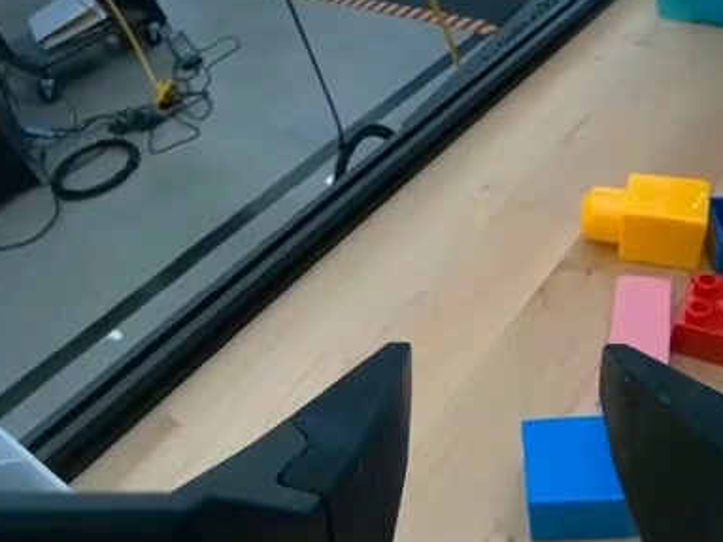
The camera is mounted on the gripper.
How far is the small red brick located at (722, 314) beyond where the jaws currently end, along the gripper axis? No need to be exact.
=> about 0.14 m
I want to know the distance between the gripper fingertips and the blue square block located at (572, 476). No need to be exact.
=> about 0.10 m
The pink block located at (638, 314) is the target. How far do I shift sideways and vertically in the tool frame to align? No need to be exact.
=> right by 0.07 m, then down by 0.05 m
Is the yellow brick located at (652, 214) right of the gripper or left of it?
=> right
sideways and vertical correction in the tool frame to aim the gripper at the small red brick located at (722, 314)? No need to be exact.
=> right by 0.10 m, then down by 0.05 m
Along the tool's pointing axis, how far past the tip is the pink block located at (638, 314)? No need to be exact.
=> about 0.14 m
